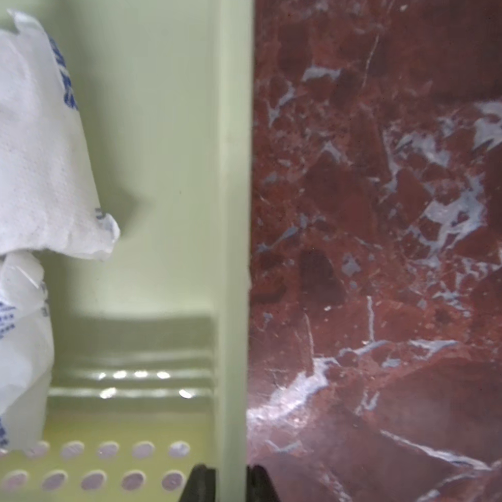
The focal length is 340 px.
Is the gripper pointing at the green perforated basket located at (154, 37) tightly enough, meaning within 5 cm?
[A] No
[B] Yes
[A]

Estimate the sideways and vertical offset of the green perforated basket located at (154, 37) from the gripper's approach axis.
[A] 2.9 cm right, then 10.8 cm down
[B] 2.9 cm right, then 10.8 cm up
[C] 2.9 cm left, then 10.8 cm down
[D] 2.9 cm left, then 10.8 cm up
[D]

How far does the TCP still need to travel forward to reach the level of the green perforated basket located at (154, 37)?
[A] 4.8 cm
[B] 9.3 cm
[B]

